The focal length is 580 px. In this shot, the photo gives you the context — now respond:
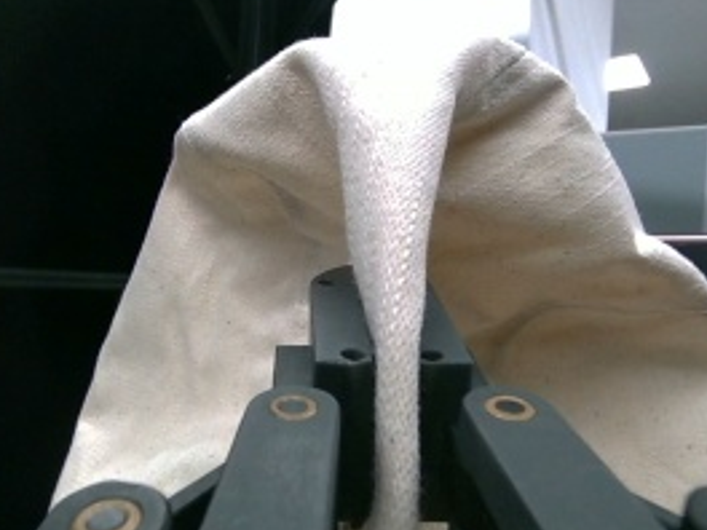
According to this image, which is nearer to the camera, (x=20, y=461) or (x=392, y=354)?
(x=392, y=354)

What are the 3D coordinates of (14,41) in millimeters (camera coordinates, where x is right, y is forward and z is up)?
(-706, 1171, 467)

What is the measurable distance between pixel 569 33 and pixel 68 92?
1555 millimetres

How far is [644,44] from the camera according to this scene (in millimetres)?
2897

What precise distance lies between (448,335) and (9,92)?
1361mm

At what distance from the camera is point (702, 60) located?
284.9 cm

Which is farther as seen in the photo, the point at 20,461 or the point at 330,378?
the point at 20,461

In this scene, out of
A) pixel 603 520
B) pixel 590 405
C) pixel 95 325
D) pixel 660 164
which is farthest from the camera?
pixel 660 164

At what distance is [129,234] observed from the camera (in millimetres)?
1437

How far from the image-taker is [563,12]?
190.1 centimetres

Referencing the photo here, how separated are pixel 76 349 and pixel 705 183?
6.301ft

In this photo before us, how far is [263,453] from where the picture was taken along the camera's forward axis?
0.203 ft

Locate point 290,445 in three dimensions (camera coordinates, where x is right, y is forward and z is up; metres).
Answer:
(-0.007, 0.064, -0.020)

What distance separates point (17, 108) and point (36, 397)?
2.118ft

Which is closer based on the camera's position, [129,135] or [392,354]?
[392,354]

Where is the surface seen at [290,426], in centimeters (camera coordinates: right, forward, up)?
(-0.7, 6.7, -1.9)

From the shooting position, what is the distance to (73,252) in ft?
4.327

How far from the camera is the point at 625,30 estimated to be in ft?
9.484

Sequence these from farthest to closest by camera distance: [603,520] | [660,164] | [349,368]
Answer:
1. [660,164]
2. [349,368]
3. [603,520]

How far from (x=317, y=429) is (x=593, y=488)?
0.029 meters

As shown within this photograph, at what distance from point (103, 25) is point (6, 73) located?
26.6 cm

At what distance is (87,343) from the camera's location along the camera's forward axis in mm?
1372

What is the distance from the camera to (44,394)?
1.300 meters
